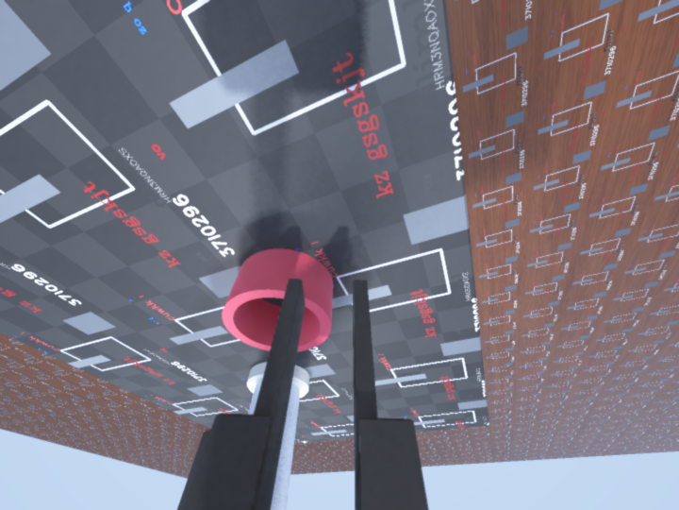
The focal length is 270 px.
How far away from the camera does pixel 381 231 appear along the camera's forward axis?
8.86 inches

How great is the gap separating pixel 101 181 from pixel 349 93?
0.192 m

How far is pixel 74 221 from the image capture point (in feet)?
0.736

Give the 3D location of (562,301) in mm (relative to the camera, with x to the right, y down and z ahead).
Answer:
(1080, 226, 1298)

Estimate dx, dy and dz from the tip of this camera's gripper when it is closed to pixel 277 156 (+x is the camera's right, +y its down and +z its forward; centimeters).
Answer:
(-3.6, -8.9, 3.4)

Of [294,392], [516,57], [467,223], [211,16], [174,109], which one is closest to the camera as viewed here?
[211,16]

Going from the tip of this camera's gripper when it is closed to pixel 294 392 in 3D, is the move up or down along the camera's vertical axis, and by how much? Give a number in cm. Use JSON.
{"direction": "down", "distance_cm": 17.1}

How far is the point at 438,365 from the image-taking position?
37.6cm

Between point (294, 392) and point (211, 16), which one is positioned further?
point (294, 392)

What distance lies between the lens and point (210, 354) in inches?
14.55

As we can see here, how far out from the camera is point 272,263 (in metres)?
0.226

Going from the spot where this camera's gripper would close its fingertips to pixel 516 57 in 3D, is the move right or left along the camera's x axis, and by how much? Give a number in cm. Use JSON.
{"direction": "right", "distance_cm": 45.1}

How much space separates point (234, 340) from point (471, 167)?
85.9cm

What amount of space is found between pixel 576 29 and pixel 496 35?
0.607 ft

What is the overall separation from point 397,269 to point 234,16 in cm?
20.9

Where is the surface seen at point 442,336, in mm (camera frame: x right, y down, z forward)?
(127, 100, 329)

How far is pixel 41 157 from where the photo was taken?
0.188 m

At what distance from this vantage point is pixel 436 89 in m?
0.156

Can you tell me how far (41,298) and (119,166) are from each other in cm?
22.8

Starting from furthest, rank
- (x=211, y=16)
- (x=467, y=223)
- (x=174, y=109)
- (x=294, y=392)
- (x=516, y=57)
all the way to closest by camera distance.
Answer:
(x=516, y=57) > (x=294, y=392) > (x=467, y=223) > (x=174, y=109) > (x=211, y=16)

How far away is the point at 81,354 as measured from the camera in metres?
0.377

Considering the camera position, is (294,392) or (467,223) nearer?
(467,223)

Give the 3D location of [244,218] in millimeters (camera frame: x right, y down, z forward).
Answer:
(-77, -30, 219)

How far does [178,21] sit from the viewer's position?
13.9 centimetres

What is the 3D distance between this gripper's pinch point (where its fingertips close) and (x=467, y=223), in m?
0.138

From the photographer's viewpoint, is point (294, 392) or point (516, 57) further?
point (516, 57)

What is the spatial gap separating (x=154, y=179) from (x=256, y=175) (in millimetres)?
77
